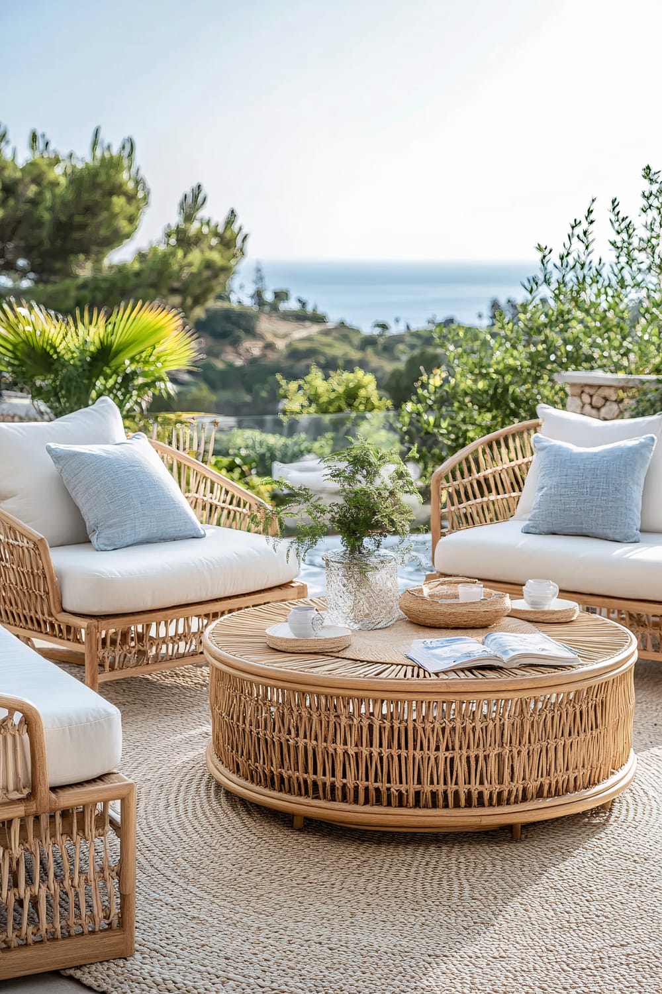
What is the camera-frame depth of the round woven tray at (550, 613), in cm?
281.6
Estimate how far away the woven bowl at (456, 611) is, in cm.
270.7
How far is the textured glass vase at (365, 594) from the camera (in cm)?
271.7
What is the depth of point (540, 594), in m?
2.852
